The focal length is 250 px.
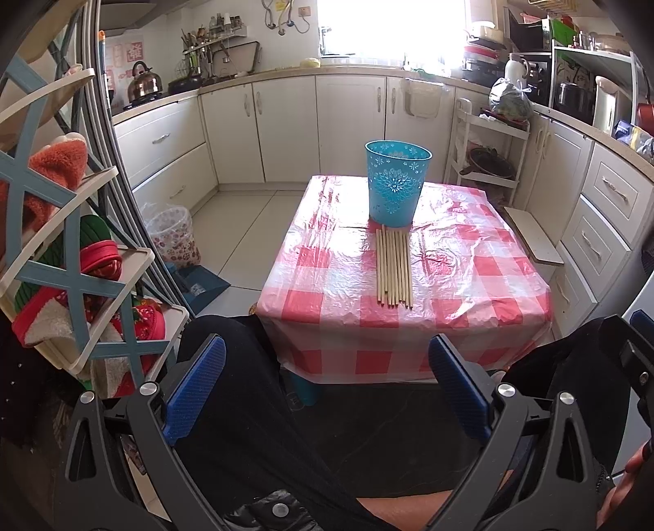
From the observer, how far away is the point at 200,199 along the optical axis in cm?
145.1

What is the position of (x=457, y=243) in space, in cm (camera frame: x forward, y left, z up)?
(46.7, -27.2, 4.5)

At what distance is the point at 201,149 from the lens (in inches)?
52.93

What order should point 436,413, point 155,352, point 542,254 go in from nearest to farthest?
point 155,352 < point 436,413 < point 542,254

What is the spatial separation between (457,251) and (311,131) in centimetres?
115.2

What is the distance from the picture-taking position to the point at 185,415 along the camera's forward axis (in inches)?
2.67

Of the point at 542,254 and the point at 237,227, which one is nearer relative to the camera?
the point at 542,254

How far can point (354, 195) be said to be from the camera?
62.0cm

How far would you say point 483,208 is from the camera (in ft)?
1.873

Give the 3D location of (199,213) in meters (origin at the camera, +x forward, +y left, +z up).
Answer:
(1.461, 0.811, 0.340)

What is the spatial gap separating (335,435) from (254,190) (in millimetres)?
1508

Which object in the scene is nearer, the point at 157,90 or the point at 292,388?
the point at 292,388

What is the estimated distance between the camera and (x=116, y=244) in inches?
11.20

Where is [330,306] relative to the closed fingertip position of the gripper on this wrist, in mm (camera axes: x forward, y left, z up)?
(230, -7, -24)

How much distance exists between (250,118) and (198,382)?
1.536 meters

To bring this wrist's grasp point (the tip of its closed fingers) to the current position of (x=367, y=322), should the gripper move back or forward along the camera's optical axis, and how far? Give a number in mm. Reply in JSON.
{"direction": "forward", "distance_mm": 209}

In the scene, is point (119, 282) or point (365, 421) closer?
point (119, 282)

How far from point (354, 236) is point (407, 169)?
0.167 metres

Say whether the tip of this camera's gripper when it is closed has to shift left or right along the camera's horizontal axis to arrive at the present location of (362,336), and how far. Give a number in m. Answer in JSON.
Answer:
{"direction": "right", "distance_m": 0.054}

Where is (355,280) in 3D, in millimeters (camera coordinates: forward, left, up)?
(401, -48, -23)

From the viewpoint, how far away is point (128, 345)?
30.3 centimetres

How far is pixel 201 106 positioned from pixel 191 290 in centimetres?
115.0

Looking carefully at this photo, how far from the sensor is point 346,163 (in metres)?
1.381

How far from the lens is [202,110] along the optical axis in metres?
1.230

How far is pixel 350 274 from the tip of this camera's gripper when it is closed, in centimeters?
28.4

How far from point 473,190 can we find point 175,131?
57.11 inches

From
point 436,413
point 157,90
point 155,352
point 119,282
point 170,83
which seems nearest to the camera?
point 119,282
